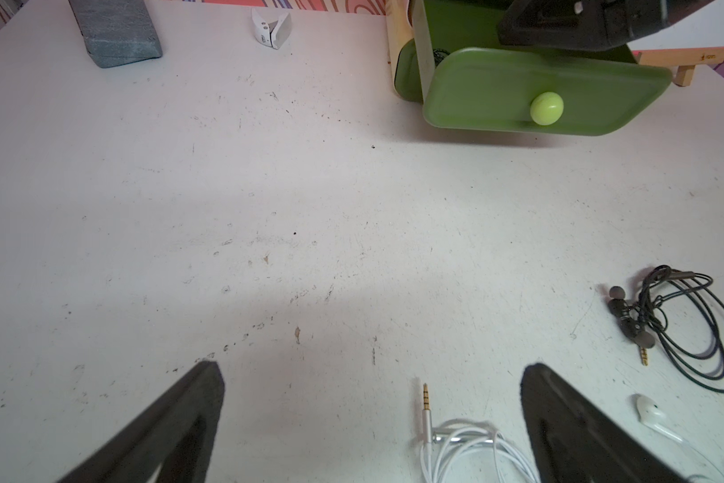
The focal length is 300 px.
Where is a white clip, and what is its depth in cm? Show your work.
Position in the image: (271, 32)
Edges: (253, 27), (290, 31)
Apparent size = sqrt((290 - 253)^2 + (31 - 27)^2) = 37 px
True size ≈ 4.8 cm
Distance from the camera = focal length * true size / apparent size = 300 * 4.8 / 37 = 38.9 cm
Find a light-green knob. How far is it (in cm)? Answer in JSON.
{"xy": [548, 105], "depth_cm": 23.6}
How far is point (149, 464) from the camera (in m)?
0.065
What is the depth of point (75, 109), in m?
0.298
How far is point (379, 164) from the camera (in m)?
0.315
